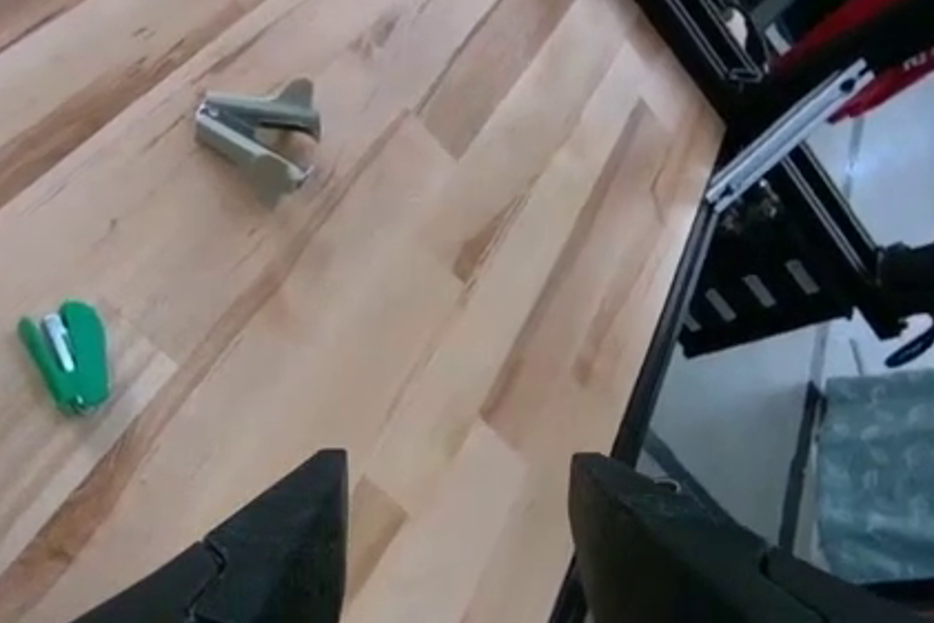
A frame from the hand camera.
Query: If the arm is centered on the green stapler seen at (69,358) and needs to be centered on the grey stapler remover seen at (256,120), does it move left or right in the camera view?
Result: Right.
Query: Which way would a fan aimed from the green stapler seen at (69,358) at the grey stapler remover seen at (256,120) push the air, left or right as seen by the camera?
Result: Right.
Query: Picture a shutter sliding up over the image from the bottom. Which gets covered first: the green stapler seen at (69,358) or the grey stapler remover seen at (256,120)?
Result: The green stapler.
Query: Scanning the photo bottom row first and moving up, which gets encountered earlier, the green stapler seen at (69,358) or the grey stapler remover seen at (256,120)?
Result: The green stapler.
